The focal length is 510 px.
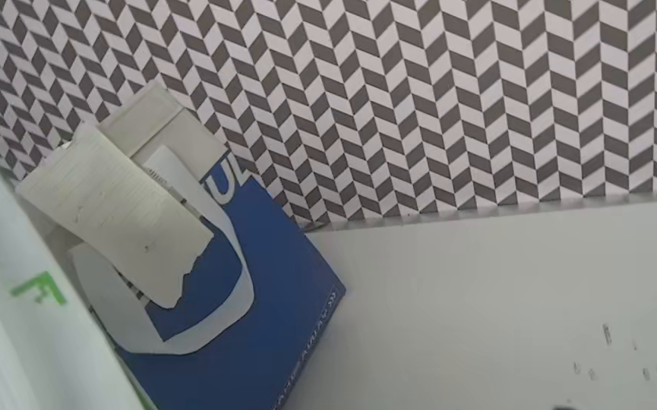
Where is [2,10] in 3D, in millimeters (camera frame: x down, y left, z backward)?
(-223, 396, -614)

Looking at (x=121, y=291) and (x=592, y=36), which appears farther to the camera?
(x=592, y=36)

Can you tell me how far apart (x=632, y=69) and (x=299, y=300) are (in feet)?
1.25

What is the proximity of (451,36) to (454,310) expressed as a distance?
25.4cm

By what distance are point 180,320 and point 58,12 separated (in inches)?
15.92

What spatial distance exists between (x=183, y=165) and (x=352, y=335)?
227mm

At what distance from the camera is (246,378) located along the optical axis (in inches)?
17.64

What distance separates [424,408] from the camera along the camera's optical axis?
0.44 meters

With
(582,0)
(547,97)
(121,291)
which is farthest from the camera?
(547,97)

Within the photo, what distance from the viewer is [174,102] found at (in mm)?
463

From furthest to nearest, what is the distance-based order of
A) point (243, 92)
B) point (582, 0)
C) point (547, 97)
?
point (243, 92) → point (547, 97) → point (582, 0)

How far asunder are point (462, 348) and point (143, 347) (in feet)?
0.89

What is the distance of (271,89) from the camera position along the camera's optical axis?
0.58 meters

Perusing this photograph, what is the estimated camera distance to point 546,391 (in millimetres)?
424

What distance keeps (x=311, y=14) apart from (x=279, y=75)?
3.21 inches

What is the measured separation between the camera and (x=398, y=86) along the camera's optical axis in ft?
1.77

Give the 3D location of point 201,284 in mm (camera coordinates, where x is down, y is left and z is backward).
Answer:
(59, 102, -431)

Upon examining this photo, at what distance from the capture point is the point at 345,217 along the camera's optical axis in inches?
26.47

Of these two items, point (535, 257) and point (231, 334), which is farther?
point (535, 257)

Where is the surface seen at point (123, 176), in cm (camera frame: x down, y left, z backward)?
(-2.2, 16.1, -41.0)

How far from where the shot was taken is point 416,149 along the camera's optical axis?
579 mm

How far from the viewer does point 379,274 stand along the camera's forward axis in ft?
1.90
